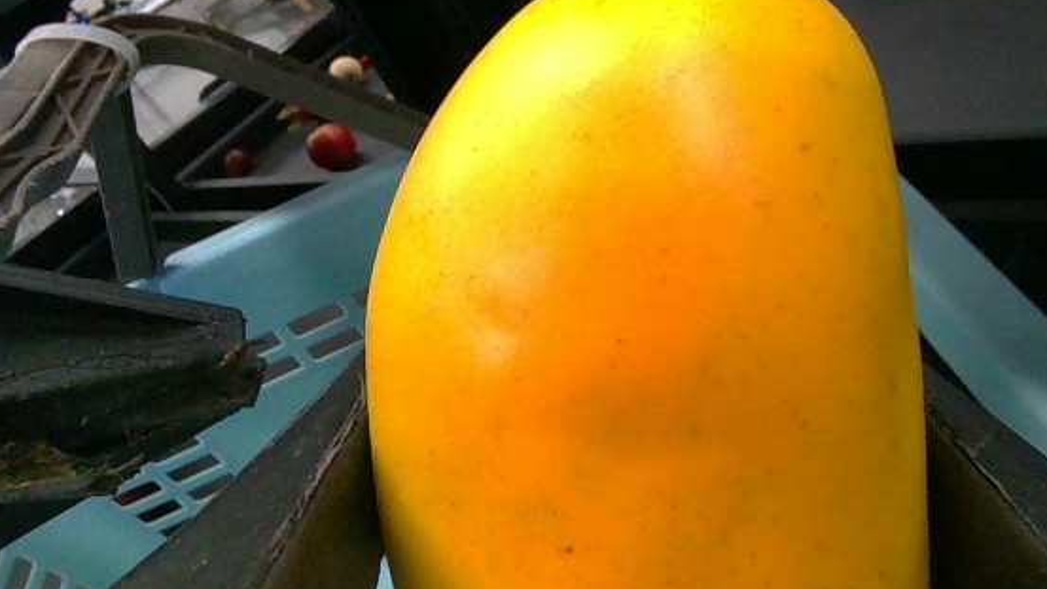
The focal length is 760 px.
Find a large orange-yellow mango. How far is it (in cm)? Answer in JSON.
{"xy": [650, 321], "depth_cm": 6.4}
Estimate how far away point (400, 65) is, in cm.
92.0
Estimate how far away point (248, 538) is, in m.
0.063
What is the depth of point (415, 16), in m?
0.883
